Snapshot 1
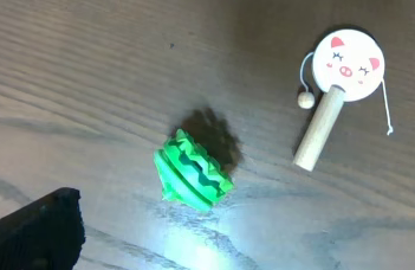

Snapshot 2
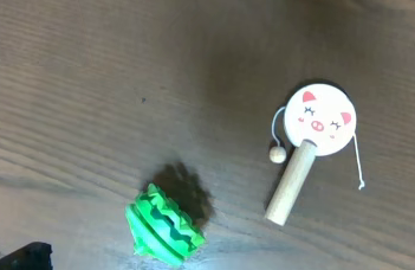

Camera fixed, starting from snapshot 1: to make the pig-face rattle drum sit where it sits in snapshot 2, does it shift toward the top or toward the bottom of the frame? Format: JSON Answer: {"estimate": "toward the bottom"}
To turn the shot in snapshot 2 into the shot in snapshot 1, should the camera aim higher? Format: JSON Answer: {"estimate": "no"}
